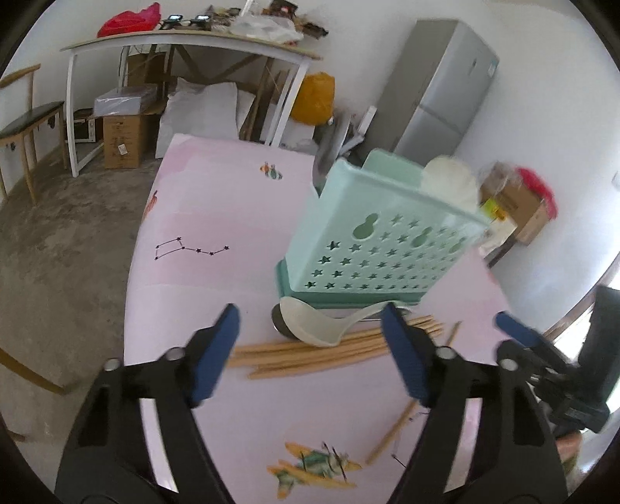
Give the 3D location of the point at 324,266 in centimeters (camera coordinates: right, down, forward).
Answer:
(1.0, 1.4, 17.1)

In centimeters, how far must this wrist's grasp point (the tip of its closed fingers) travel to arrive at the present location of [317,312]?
6.6

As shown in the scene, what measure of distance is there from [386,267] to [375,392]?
104 mm

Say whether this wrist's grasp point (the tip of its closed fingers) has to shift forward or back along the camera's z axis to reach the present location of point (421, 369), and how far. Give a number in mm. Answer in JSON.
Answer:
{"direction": "back", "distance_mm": 65}

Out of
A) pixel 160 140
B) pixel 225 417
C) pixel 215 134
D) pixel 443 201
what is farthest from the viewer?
pixel 215 134

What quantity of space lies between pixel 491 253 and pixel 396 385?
1.67 meters

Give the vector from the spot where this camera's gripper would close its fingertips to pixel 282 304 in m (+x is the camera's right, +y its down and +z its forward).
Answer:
(-0.022, 0.010, 0.051)

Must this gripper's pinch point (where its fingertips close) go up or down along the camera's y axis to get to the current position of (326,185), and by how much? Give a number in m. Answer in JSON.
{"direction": "up", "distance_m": 0.073}

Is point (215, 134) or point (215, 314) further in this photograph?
point (215, 134)

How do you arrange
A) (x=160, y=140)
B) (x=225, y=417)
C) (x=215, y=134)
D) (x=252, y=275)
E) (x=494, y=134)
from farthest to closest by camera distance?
(x=494, y=134) > (x=215, y=134) > (x=160, y=140) > (x=252, y=275) > (x=225, y=417)

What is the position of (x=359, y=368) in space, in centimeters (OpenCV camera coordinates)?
(3.9, 9.9, 17.3)

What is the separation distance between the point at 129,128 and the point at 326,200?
1217 millimetres

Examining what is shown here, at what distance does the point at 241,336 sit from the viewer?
17.1 centimetres

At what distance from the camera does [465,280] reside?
0.34m

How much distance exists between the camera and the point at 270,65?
1.31 m

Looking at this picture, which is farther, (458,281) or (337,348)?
(458,281)

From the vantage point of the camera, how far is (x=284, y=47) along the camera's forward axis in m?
0.60

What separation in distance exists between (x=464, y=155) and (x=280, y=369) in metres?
2.26

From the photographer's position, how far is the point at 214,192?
0.29 meters

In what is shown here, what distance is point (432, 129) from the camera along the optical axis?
1565mm

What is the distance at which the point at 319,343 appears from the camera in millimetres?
175

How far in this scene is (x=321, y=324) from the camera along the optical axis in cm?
18.7

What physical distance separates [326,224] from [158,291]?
0.485ft

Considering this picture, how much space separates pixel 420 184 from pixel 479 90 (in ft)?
6.92

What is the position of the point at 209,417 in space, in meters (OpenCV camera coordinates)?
(-0.065, 0.108, 0.111)

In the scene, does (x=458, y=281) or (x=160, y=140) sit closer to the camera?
(x=458, y=281)

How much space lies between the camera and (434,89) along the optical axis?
4.314 feet
